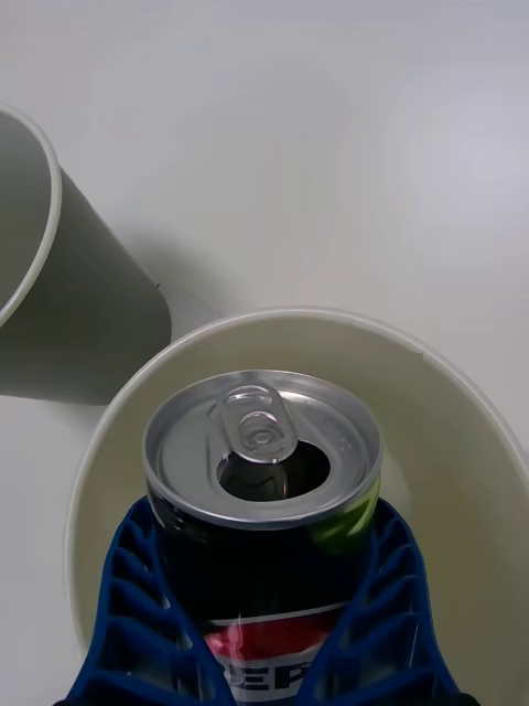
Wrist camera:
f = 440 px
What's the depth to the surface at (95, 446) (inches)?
8.3 inches
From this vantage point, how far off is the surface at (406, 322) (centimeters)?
43.1 centimeters
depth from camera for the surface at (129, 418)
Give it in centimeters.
22.4 centimeters
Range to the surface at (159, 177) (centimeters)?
53.3 centimeters
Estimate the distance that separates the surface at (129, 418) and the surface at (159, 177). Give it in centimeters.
40.4 centimeters
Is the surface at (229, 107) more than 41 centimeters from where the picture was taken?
yes
